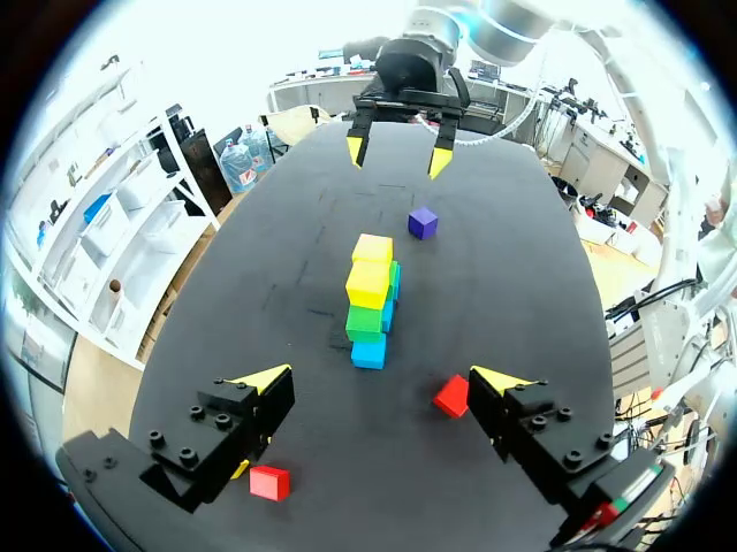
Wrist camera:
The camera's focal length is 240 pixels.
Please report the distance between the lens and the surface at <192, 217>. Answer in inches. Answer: 53.4 inches
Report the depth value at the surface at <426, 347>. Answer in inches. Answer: 10.0 inches
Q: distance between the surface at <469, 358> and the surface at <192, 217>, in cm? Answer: 192.9 centimeters
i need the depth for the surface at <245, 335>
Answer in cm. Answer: 26.6 centimeters
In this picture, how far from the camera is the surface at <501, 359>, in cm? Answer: 24.0 centimeters
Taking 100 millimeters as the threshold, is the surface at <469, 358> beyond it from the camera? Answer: yes
